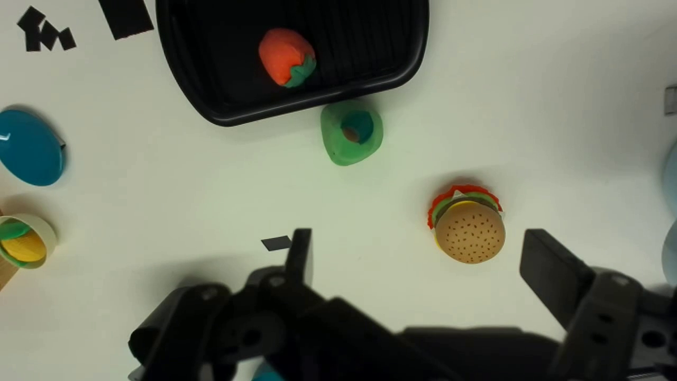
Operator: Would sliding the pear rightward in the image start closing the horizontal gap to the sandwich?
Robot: yes
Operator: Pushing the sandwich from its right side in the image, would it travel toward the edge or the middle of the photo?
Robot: the middle
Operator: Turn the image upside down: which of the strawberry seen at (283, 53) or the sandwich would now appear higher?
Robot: the sandwich
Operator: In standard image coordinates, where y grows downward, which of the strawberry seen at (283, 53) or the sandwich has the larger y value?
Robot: the sandwich
